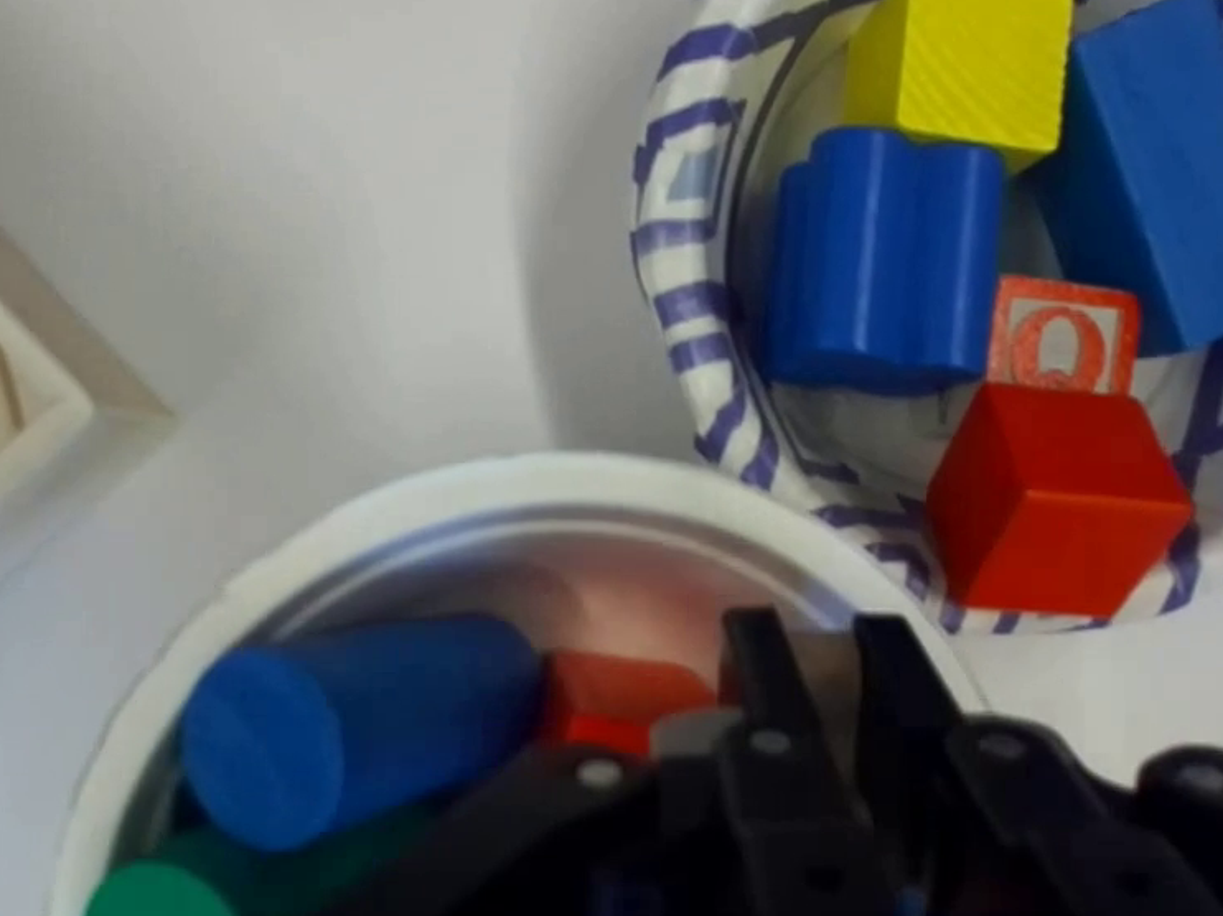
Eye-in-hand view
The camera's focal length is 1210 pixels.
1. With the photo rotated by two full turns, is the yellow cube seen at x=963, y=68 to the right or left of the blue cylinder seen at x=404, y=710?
right
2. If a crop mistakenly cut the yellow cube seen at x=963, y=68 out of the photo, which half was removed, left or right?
right
